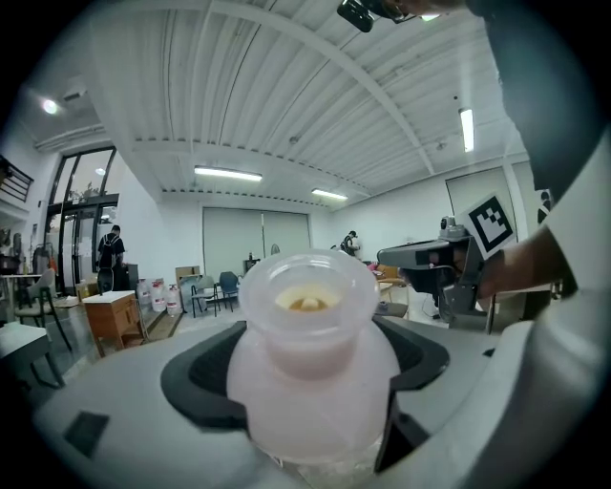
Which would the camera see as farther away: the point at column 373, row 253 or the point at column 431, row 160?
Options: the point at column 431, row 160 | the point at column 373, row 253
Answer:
the point at column 373, row 253
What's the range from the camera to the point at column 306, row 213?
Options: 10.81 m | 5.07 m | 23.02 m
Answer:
5.07 m
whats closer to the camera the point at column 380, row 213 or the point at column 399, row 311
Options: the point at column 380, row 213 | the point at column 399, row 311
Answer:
the point at column 399, row 311
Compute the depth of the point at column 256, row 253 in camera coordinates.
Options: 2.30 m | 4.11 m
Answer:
4.11 m
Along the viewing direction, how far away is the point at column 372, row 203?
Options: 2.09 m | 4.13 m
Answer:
4.13 m
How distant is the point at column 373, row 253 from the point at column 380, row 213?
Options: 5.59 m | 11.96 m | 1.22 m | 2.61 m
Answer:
1.22 m
